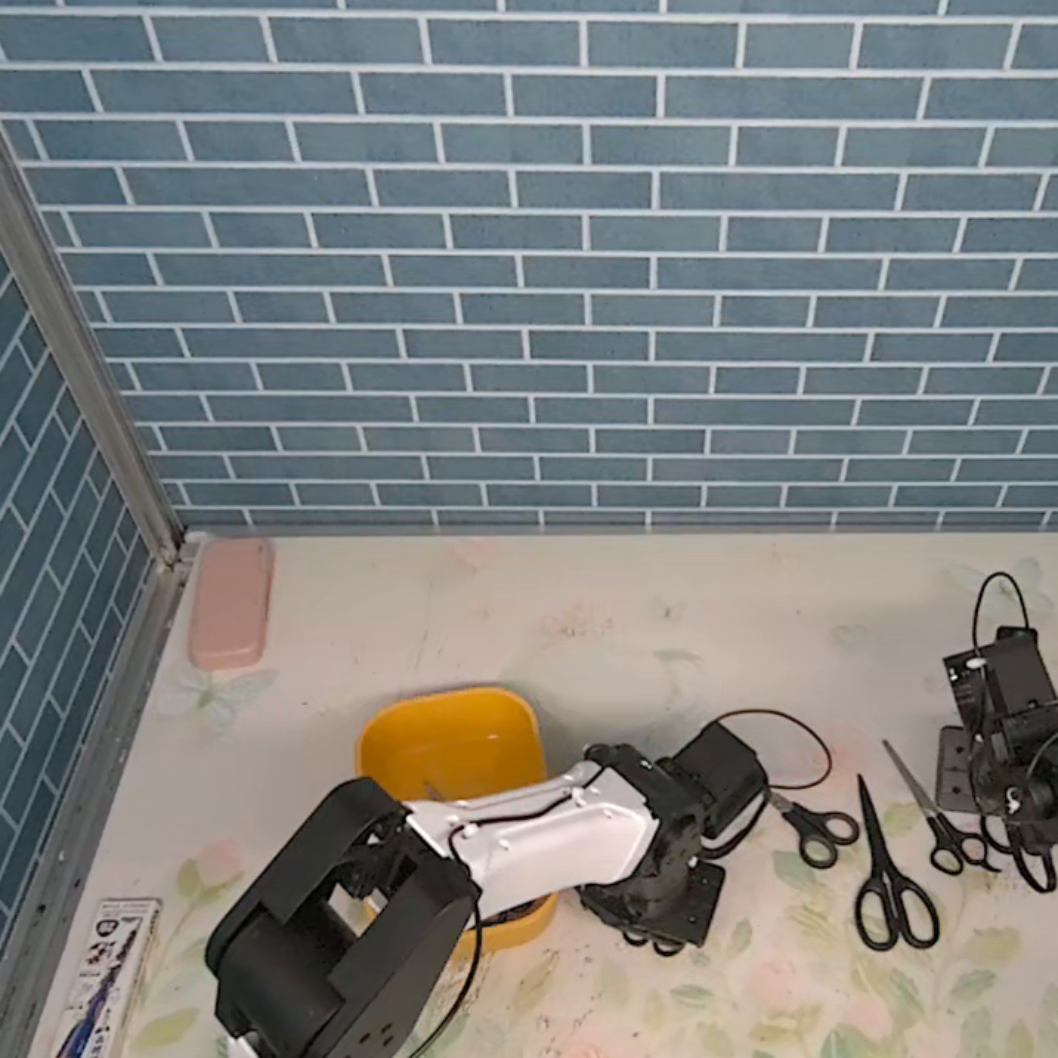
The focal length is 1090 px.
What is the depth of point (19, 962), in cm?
96.0
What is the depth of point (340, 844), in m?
0.525
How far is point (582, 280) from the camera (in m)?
1.021
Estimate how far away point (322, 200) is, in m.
0.963
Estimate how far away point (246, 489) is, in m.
1.233
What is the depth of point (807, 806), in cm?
101.2
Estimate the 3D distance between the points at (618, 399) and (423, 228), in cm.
25.8
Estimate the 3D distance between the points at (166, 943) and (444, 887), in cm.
54.3
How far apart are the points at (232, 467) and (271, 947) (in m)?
0.809
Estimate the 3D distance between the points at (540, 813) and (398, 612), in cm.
61.2
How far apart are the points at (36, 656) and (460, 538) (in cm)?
44.5
